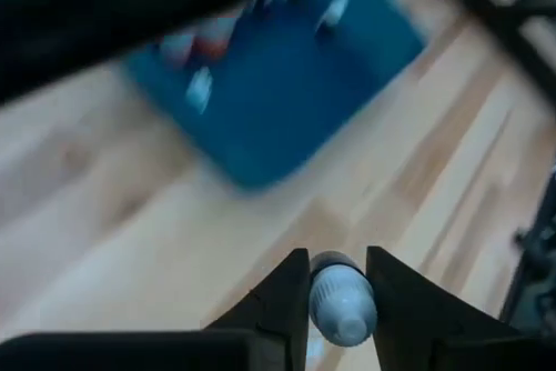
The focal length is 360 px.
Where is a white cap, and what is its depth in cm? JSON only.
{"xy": [342, 304], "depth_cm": 8.5}
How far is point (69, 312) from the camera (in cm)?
22.2
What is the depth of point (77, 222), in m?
0.24
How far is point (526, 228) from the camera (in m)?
0.45
